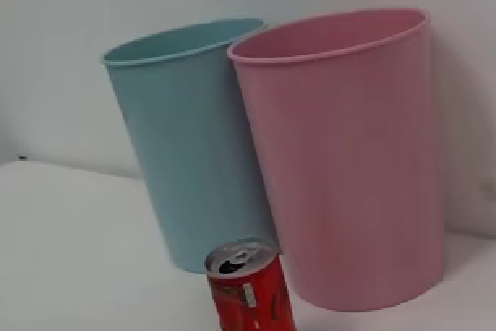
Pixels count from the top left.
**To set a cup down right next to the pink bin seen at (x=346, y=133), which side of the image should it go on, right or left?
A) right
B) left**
A)

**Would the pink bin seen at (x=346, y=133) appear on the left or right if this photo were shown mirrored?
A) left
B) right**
A)

